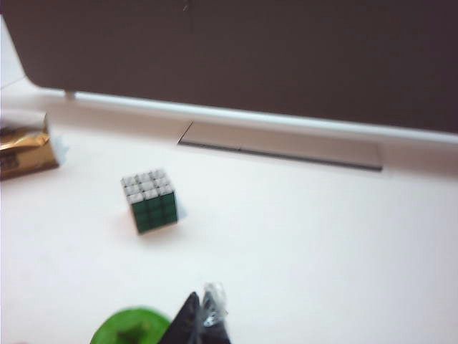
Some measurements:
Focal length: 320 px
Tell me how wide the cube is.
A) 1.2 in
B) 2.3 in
B
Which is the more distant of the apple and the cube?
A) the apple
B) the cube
B
